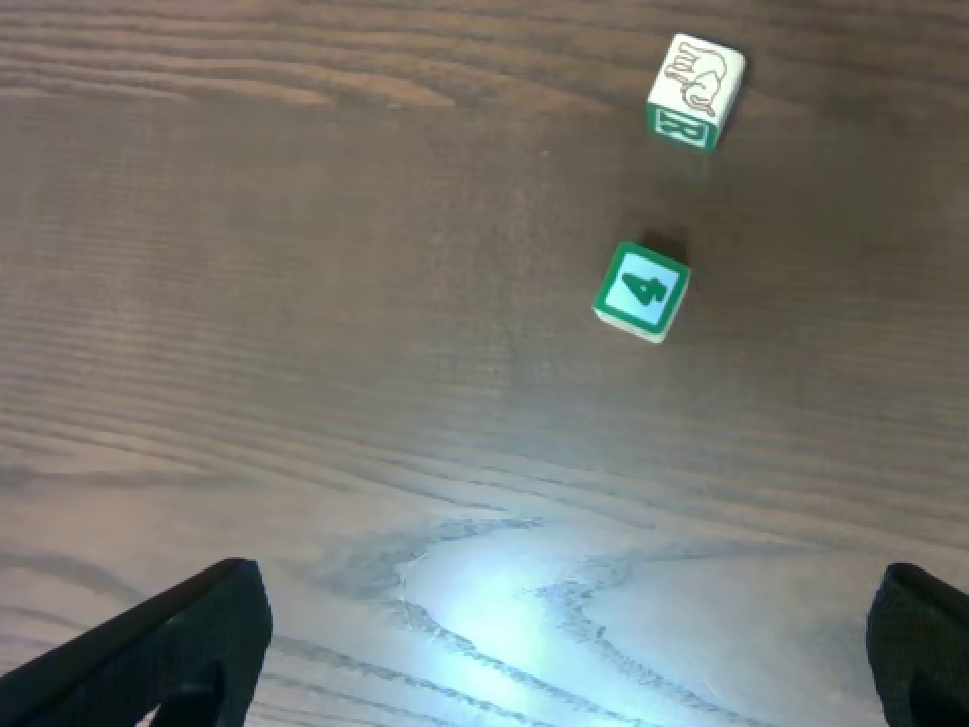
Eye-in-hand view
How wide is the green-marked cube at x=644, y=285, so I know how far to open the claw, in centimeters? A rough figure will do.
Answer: 3 centimeters
